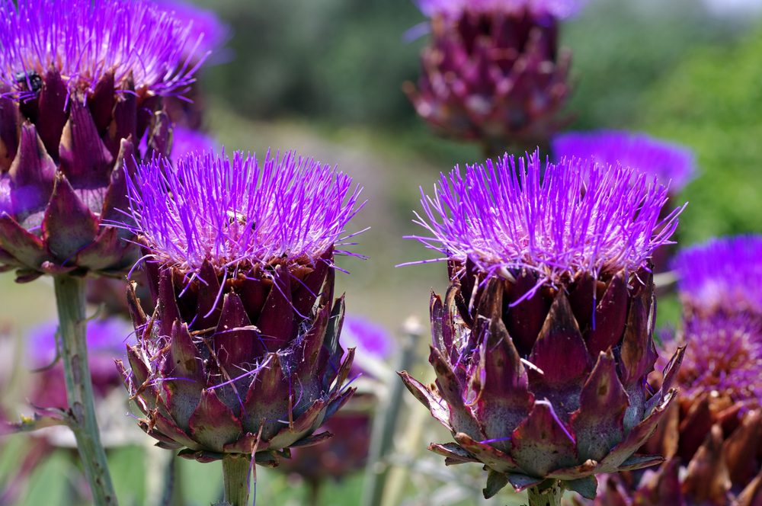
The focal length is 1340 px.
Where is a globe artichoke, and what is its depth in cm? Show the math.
Location: (238, 303)
Opposite edges: (233, 454), (242, 155)
Size in the image = √((242 − 233)² + (454 − 155)²) = 299 px
True size ≈ 10.6 cm
Depth = focal length × true size ÷ size in the image = 1340 × 10.6 ÷ 299 = 47.5 cm
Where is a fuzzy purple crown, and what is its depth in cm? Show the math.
Location: (546, 216)
Opposite edges: (416, 214), (677, 219)
Size in the image = √((677 − 416)² + (219 − 214)²) = 261 px
True size ≈ 9.0 cm
Depth = focal length × true size ÷ size in the image = 1340 × 9.0 ÷ 261 = 46.2 cm
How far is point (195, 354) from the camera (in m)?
0.466
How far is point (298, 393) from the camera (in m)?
0.472
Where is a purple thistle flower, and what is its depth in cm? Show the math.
Location: (546, 320)
Opposite edges: (537, 155), (546, 485)
Size in the image = √((546 − 537)² + (485 − 155)²) = 330 px
True size ≈ 11.3 cm
Depth = focal length × true size ÷ size in the image = 1340 × 11.3 ÷ 330 = 45.9 cm
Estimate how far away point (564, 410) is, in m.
0.452
